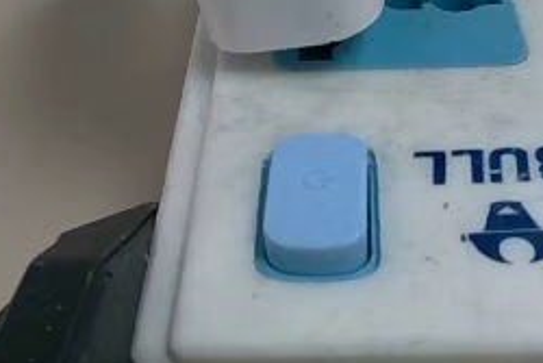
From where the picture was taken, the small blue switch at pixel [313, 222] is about 8.5 centimeters away.
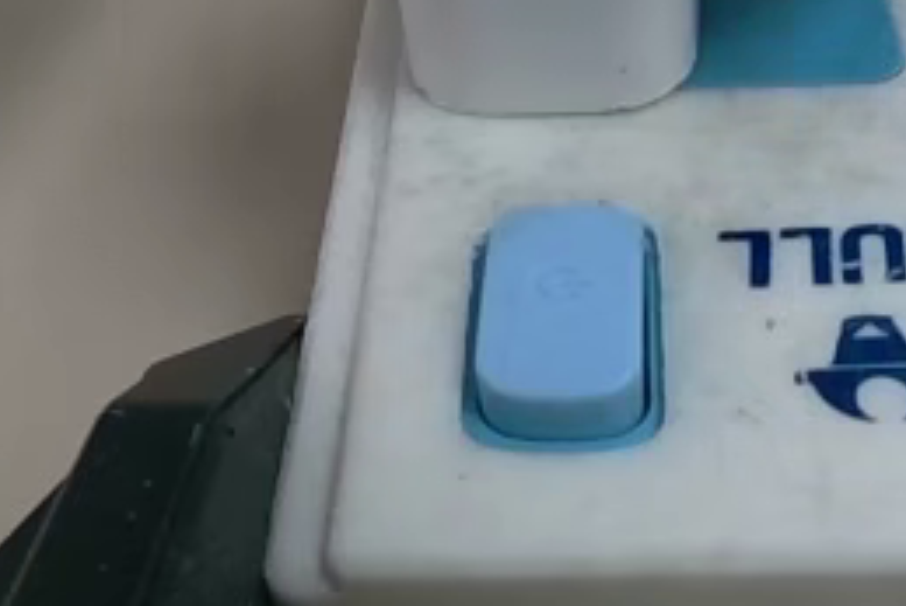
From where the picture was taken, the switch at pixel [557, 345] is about 8.8 centimeters away.
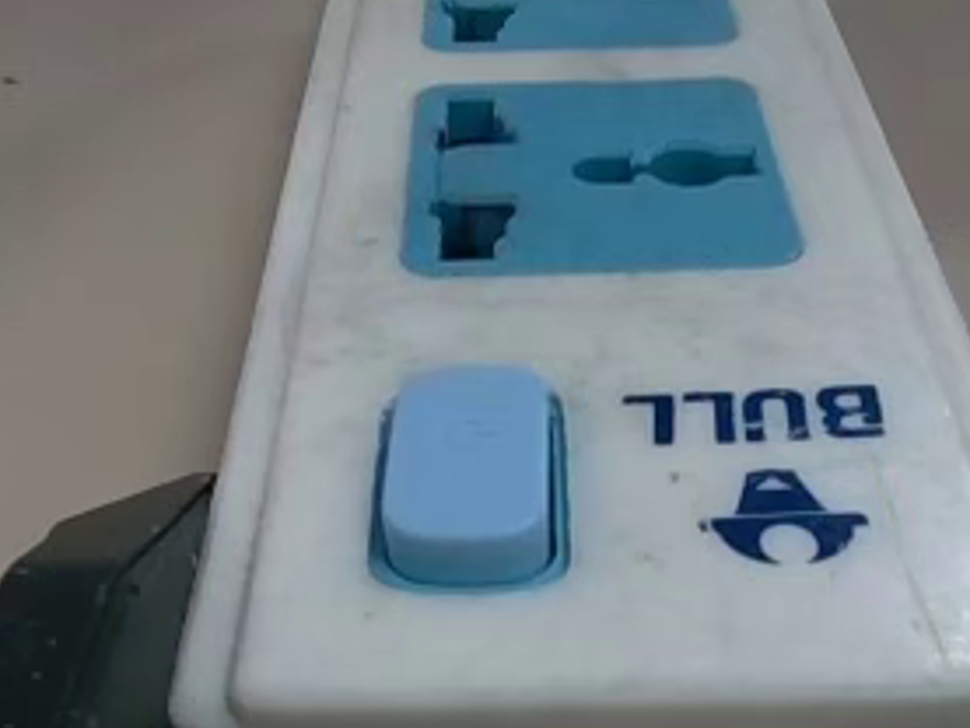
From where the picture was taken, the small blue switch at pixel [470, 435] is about 9.2 centimeters away.
